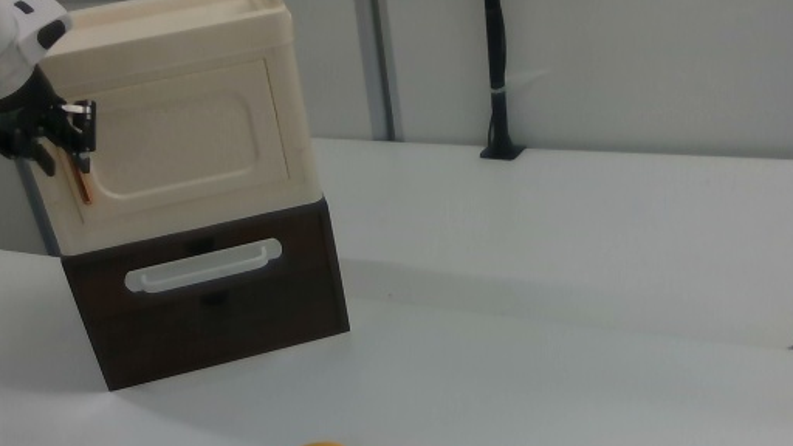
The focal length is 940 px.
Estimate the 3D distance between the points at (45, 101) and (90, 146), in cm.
8.7
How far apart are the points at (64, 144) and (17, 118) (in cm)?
8.1
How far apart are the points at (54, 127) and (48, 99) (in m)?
0.046
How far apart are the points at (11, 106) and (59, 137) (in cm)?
8.7
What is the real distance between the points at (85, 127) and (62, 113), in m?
0.028
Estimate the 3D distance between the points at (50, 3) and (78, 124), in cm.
13.2
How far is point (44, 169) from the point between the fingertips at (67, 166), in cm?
2.8
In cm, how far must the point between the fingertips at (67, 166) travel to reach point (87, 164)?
3.1
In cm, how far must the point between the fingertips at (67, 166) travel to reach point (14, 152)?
6.5
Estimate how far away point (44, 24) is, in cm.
91.6
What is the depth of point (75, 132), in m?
1.059
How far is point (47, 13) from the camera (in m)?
0.923
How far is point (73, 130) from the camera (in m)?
1.057
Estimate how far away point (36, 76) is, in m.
0.951
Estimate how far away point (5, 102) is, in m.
0.937
